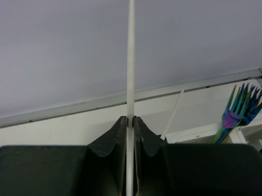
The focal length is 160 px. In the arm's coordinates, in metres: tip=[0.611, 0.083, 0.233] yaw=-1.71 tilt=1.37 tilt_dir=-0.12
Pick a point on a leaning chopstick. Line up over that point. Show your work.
Leaning chopstick: pixel (170, 120)
Spot straight below the gripper: (129, 119)
Gap right in the picture ≈ 0.069 m
Gap up in the picture ≈ 0.079 m
Picture right, in the arm's axes = (cos(yaw), sin(yaw)) = (cos(-1.71), sin(-1.71)) = (-0.139, -0.990)
Picture up, in the arm's axes = (-sin(yaw), cos(yaw)) = (0.990, -0.139)
Move = gap right · picture right + gap up · picture up = 0.069 · (-0.139, -0.990) + 0.079 · (0.990, -0.139) = (0.069, -0.079) m
Target = tip + move = (0.611, 0.083) + (0.069, -0.079) = (0.680, 0.004) m
Length of the move = √(0.069² + (-0.079)²) = 0.105 m
Already lined up (within 0.02 m)? 0.105 ≥ 0.02, so no
